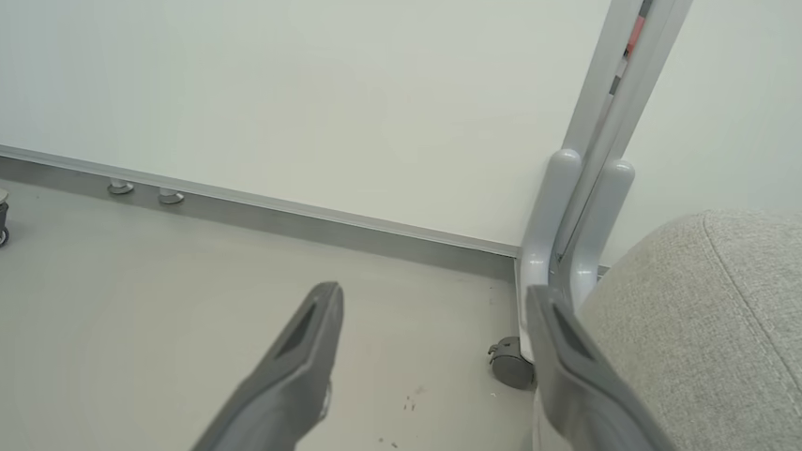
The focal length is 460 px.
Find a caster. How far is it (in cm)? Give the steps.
Pixel: (510, 365)
Edges: (497, 342), (522, 390)
Size in pixels = √((522 − 497)² + (390 − 342)²) = 54 px
Actual size ≈ 6.5 cm
Depth = focal length × actual size / size in pixels = 460 × 6.5 / 54 = 55.4 cm
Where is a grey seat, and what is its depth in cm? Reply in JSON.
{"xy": [801, 373], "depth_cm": 18.1}
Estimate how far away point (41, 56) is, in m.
0.59
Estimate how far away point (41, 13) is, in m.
0.56
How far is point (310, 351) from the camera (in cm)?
8.8
